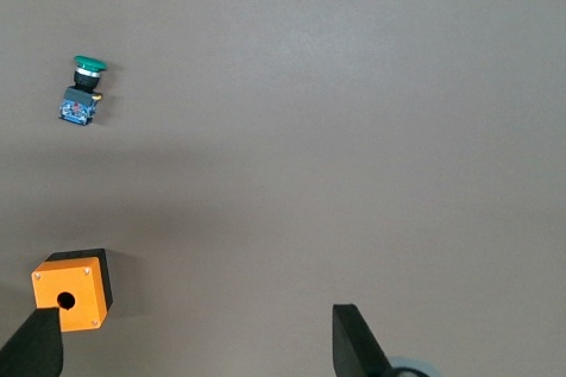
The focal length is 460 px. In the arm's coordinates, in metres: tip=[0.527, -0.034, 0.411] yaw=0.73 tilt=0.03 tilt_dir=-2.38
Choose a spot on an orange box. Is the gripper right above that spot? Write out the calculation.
Orange box: pixel (73, 290)
Spot straight below the gripper: (226, 153)
Gap right in the image ~ -0.181 m
Gap up in the image ~ -0.154 m
Image right, in the arm's axes = (cos(yaw), sin(yaw)) = (cos(0.73), sin(0.73)) = (0.745, 0.667)
Image up, in the arm's axes = (-sin(yaw), cos(yaw)) = (-0.667, 0.745)
Move = gap right * image right + gap up * image up = -0.181 * (0.745, 0.667) + (-0.154) * (-0.667, 0.745) = (-0.032, -0.235) m
Target = tip + move = (0.527, -0.034) + (-0.032, -0.235) = (0.495, -0.269) m
Length of the move = sqrt((-0.032)**2 + (-0.235)**2) = 0.237 m
Lined up (within 0.02 m)? 0.237 >= 0.02, so no
